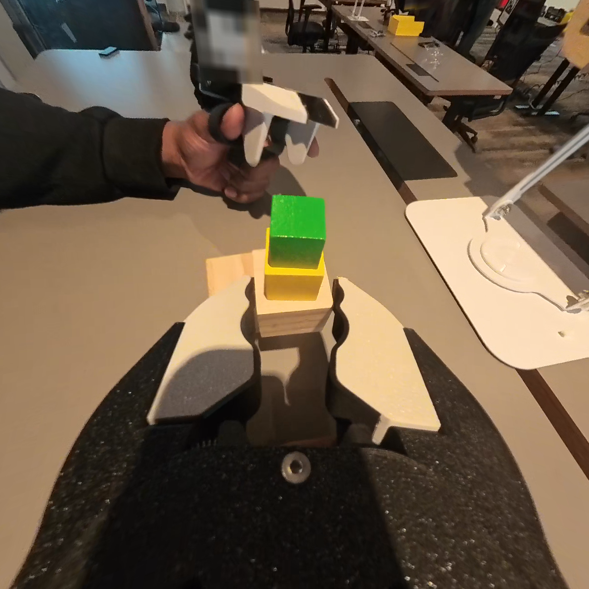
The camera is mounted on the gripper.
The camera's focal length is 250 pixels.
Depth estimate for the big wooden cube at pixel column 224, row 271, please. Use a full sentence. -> The estimated depth of the big wooden cube at pixel column 224, row 271 from the camera is 197 millimetres.
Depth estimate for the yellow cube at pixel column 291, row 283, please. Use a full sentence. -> The estimated depth of the yellow cube at pixel column 291, row 283 from the camera is 109 millimetres.
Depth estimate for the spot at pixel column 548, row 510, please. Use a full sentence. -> The estimated depth of the spot at pixel column 548, row 510 from the camera is 170 millimetres.
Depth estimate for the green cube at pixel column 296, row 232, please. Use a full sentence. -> The estimated depth of the green cube at pixel column 296, row 232 from the camera is 87 millimetres.
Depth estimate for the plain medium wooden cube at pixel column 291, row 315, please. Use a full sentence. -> The estimated depth of the plain medium wooden cube at pixel column 291, row 315 from the camera is 127 millimetres.
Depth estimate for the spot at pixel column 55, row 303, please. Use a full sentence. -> The estimated depth of the spot at pixel column 55, row 303 from the camera is 225 millimetres.
